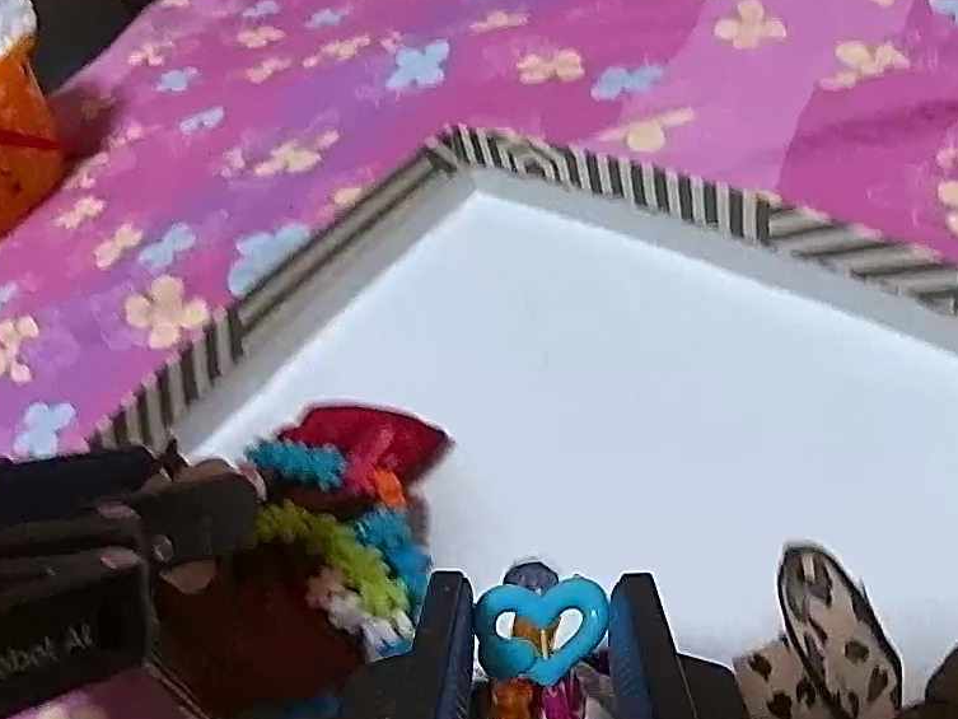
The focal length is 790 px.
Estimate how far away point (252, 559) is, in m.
0.215
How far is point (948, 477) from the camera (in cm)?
20.2
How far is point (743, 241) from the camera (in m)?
0.258
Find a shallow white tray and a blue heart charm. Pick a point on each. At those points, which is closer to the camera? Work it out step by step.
Shallow white tray: at (662, 395), depth: about 24.6 cm
Blue heart charm: at (506, 659), depth: about 12.0 cm
Compare the depths: 12.0 < 24.6
Closer to the camera: blue heart charm
